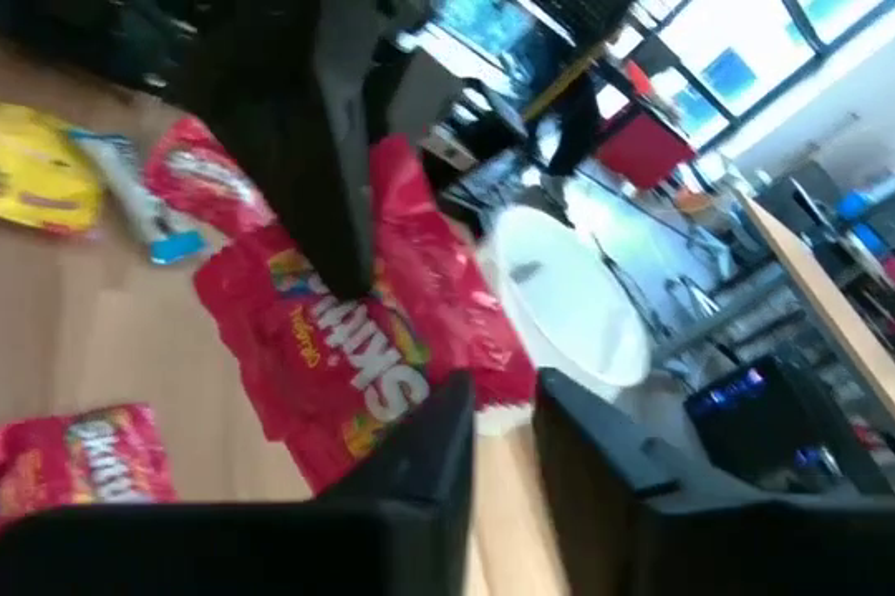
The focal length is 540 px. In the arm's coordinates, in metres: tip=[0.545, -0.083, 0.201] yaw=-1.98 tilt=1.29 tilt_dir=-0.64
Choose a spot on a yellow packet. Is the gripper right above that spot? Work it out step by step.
Yellow packet: pixel (5, 168)
Where the gripper would land: below the image
Gap right in the image ≈ -0.163 m
Gap up in the image ≈ 0.174 m
Image right, in the arm's axes = (cos(yaw), sin(yaw)) = (cos(-1.98), sin(-1.98)) = (-0.398, -0.917)
Image up, in the arm's axes = (-sin(yaw), cos(yaw)) = (0.917, -0.398)
Move = gap right · image right + gap up · image up = -0.163 · (-0.398, -0.917) + 0.174 · (0.917, -0.398) = (0.224, 0.080) m
Goal = tip + move = (0.545, -0.083) + (0.224, 0.080) = (0.769, -0.003) m
Length of the move = √(0.224² + 0.080²) = 0.238 m
Lined up (within 0.02 m)? 0.238 ≥ 0.02, so no
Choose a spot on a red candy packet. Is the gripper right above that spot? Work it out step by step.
Red candy packet: pixel (87, 457)
Where the gripper would land: below the image
Gap right in the image ≈ -0.063 m
Gap up in the image ≈ 0.051 m
Image right, in the arm's axes = (cos(yaw), sin(yaw)) = (cos(-1.98), sin(-1.98)) = (-0.398, -0.917)
Image up, in the arm's axes = (-sin(yaw), cos(yaw)) = (0.917, -0.398)
Move = gap right · image right + gap up · image up = -0.063 · (-0.398, -0.917) + 0.051 · (0.917, -0.398) = (0.072, 0.037) m
Goal = tip + move = (0.545, -0.083) + (0.072, 0.037) = (0.617, -0.046) m
Length of the move = √(0.072² + 0.037²) = 0.081 m
Lined up (within 0.02 m)? 0.081 ≥ 0.02, so no
